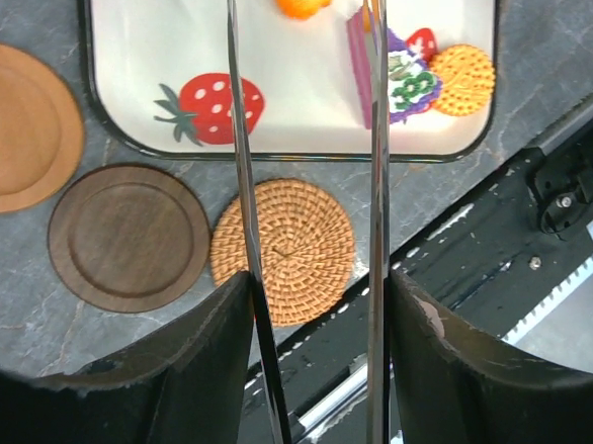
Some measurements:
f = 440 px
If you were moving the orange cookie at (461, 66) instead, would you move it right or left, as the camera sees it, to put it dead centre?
Left

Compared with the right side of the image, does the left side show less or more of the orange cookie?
Less

